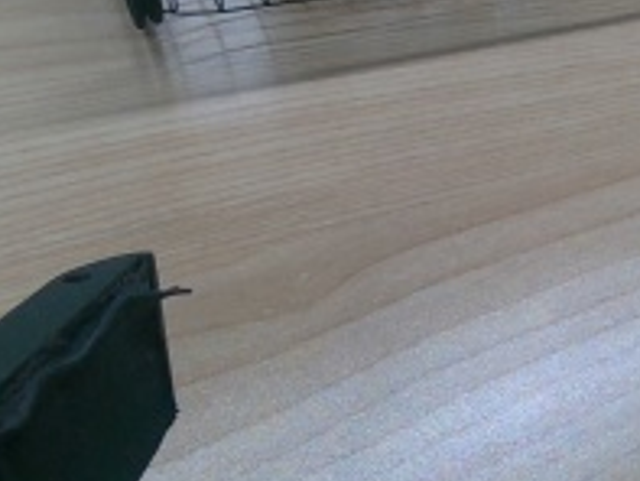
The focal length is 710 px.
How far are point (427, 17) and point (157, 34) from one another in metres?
0.079

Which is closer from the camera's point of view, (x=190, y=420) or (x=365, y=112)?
(x=190, y=420)

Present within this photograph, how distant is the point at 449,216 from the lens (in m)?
0.172

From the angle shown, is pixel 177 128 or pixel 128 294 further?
pixel 177 128

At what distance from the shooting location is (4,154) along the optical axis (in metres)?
0.181

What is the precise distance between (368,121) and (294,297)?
59 millimetres

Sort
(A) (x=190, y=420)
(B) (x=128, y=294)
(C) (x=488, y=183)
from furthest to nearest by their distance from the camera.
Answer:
(C) (x=488, y=183) → (A) (x=190, y=420) → (B) (x=128, y=294)

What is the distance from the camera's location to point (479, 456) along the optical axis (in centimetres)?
13.4

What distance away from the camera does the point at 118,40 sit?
20.8 centimetres

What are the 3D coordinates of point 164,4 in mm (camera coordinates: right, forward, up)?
(-44, 218, 67)

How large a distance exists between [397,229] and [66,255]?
0.074 m

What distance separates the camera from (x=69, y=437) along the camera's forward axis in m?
0.076

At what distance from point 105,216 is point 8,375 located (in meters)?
0.102

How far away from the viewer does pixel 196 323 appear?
153 mm

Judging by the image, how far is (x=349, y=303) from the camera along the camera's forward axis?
6.14 inches

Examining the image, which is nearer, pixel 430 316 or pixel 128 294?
pixel 128 294

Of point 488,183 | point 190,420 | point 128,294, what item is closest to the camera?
point 128,294

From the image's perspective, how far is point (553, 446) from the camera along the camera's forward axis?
135 millimetres

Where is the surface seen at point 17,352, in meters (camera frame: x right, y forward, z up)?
(-0.030, 0.075, -0.011)

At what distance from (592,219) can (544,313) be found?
33mm

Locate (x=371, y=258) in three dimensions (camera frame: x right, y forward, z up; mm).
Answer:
(12, 163, -4)

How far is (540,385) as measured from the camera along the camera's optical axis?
0.144 m
